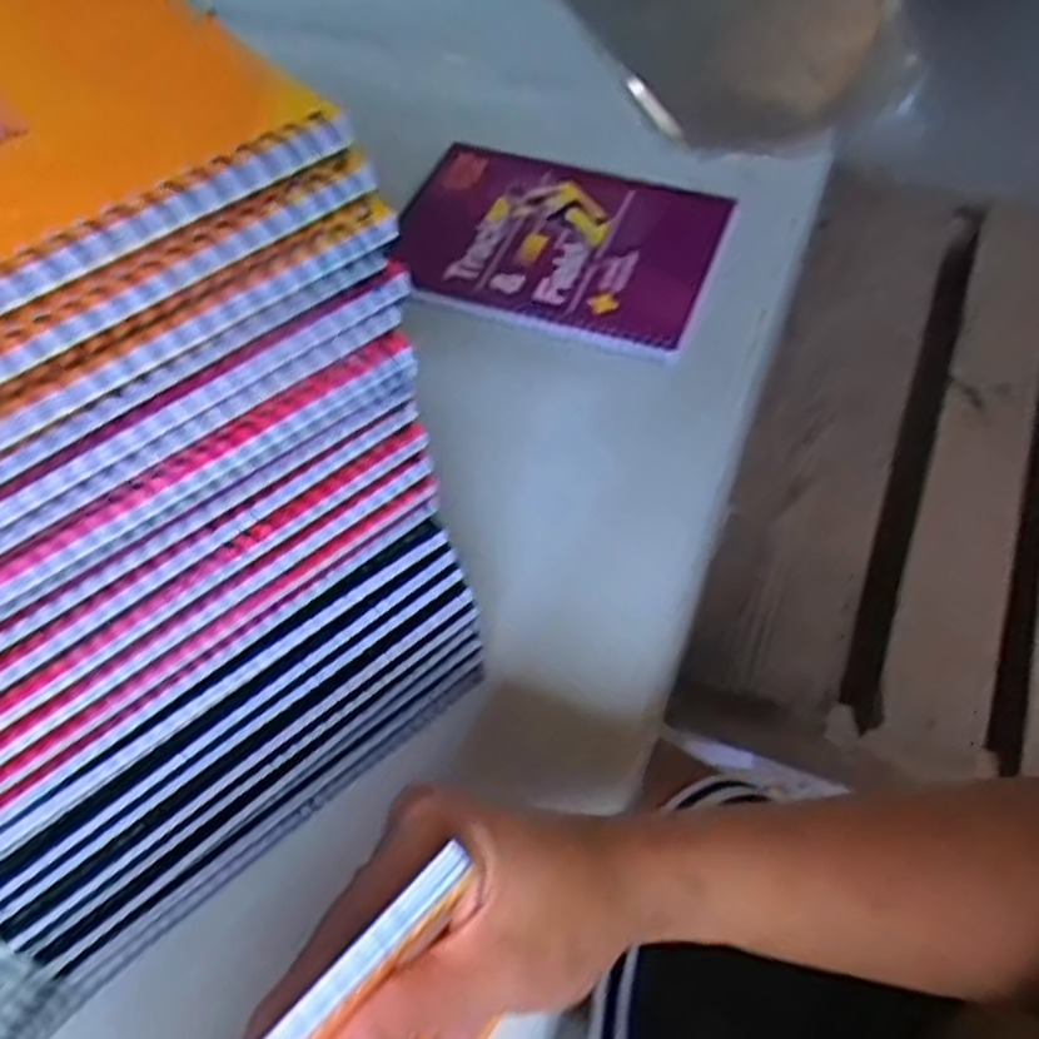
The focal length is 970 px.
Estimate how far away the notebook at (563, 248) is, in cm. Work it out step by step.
Endpoints: (404, 209), (707, 279)
True span ≈ 18.9 cm
Span in the image = √((707 − 404)² + (279 − 209)²) = 311 px
Depth = focal length × true span ÷ span in the image = 970 × 18.9 ÷ 311 = 58.9 cm
